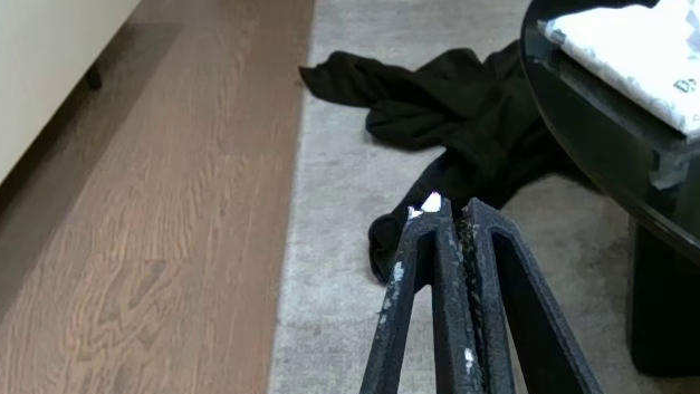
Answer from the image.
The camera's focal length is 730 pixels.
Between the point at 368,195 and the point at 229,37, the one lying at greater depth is the point at 229,37.
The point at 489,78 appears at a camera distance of 1.29 metres.
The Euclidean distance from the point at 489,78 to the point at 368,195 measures 0.32 metres.
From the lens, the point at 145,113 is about 1.49 metres away.
